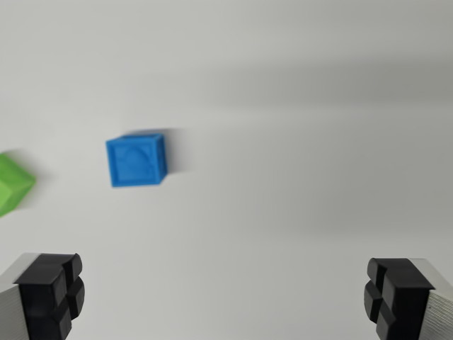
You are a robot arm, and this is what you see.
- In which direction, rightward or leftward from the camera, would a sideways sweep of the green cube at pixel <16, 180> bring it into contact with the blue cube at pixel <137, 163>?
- rightward
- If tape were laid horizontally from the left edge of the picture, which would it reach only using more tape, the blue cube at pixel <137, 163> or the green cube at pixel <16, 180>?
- the blue cube
